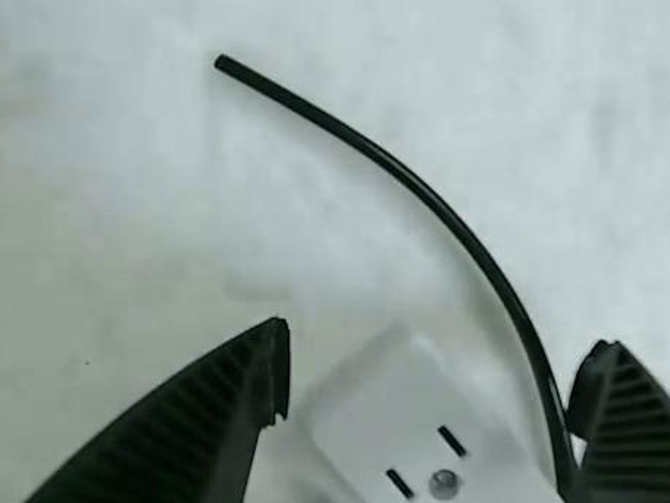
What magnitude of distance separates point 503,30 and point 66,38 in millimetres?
92

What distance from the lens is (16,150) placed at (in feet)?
0.474

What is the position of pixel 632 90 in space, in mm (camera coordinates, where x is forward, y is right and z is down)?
(138, 61, -33)

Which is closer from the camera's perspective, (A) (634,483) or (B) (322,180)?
(A) (634,483)

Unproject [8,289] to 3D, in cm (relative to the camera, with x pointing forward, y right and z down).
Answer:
(14.6, -7.2, 0.8)

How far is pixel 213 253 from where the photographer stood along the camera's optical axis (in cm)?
14.3

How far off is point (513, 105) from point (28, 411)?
0.124 m

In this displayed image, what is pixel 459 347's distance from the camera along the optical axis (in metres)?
0.142

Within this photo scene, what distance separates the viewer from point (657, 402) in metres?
0.104

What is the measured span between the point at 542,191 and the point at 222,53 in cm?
7.4

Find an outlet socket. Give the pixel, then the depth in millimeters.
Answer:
(434, 471), 124 millimeters

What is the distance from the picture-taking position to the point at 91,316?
14.5 centimetres

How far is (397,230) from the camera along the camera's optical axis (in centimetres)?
14.1

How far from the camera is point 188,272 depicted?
144mm

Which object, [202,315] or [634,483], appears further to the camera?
[202,315]

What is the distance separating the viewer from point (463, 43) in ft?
0.456

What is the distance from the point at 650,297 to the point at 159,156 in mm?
108
